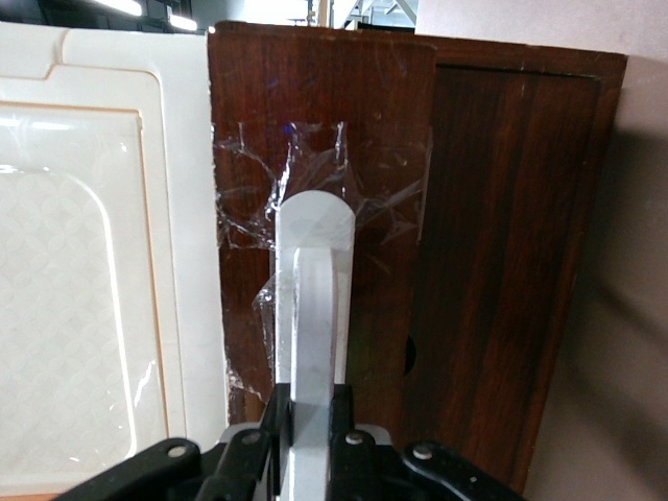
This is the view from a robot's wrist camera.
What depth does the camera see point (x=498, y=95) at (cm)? 20.8 cm
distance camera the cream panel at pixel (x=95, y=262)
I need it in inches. 9.2 in
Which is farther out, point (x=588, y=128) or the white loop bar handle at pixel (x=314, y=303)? Point (x=588, y=128)
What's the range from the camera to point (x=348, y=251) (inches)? 6.0 in
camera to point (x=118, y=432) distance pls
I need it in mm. 272 mm
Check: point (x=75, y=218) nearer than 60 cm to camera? Yes
